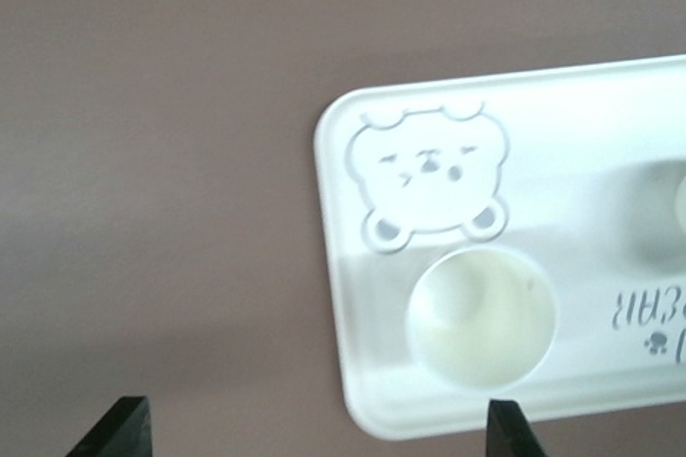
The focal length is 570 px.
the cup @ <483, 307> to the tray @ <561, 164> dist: 10.5 centimeters
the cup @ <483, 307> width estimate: 9.1 centimeters
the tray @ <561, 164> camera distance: 36.7 centimeters
